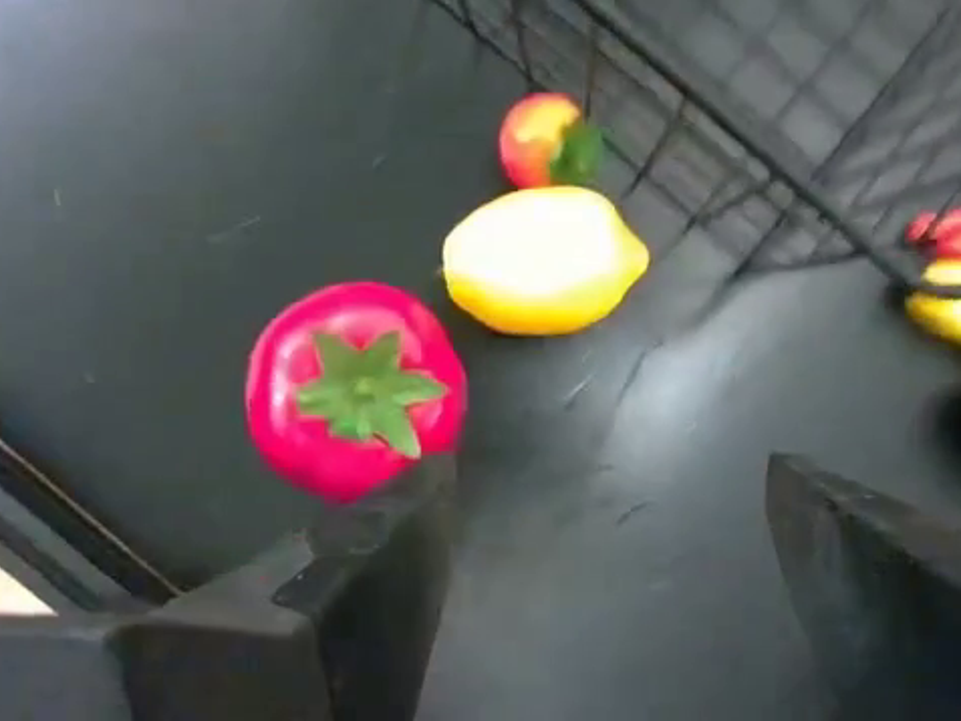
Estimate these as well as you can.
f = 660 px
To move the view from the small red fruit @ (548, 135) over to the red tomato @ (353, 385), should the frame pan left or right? left
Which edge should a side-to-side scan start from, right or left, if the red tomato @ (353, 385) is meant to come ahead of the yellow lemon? left
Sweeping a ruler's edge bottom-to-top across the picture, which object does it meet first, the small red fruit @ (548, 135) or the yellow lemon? the yellow lemon
